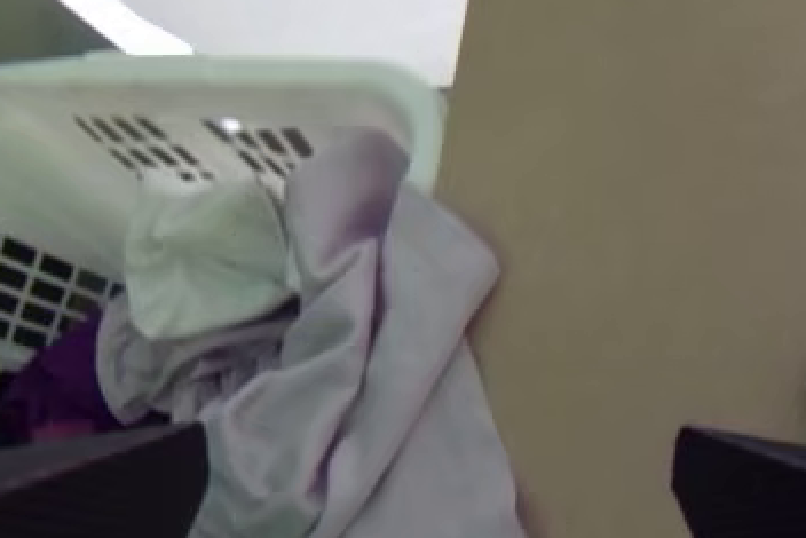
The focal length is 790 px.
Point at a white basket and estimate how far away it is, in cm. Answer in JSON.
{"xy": [60, 127], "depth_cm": 52.4}
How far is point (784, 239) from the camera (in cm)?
28.1
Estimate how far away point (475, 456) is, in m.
0.29
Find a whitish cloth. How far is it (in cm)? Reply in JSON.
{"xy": [207, 236], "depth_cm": 48.7}
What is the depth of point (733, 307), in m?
0.28
